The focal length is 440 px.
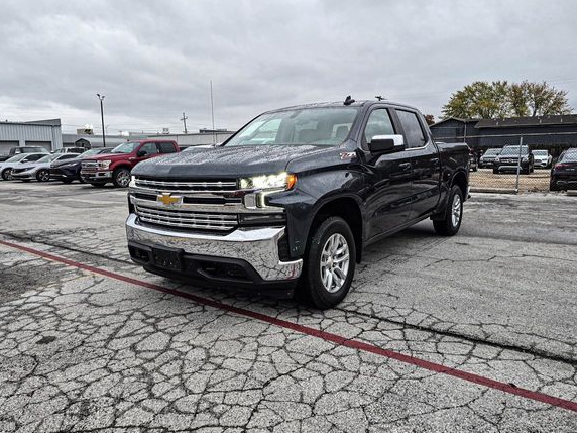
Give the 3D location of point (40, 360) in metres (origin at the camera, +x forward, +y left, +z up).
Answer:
(2.99, 1.69, -0.98)

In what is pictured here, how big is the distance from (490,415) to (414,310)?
145cm

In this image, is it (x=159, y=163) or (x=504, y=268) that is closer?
(x=159, y=163)

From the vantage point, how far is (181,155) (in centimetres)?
414

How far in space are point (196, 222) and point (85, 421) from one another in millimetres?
1610

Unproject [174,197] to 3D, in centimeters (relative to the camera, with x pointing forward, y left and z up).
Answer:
(357, 94, 16)

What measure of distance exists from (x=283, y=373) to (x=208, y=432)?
67 cm

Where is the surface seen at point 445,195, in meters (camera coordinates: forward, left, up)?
(6.31, -2.26, 0.31)

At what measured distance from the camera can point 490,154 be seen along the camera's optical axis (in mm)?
28991

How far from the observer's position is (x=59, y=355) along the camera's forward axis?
3.06m

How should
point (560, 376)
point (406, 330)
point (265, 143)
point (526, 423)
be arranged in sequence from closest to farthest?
point (526, 423) < point (560, 376) < point (406, 330) < point (265, 143)

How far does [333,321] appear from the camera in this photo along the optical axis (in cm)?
356

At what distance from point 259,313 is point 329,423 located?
154 cm

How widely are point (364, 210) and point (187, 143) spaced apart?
193 ft

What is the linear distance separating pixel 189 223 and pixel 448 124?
192 ft

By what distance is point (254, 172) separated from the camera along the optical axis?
3.30m

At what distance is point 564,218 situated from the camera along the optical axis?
8.45 meters

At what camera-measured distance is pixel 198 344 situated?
3.18 meters

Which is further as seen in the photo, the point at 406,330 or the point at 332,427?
the point at 406,330

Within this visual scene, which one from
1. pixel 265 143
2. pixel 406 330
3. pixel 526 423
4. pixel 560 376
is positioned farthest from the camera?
pixel 265 143

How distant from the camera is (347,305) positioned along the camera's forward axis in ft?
12.8

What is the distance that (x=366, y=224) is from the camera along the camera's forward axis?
4.24 meters

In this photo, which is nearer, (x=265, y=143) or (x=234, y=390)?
(x=234, y=390)
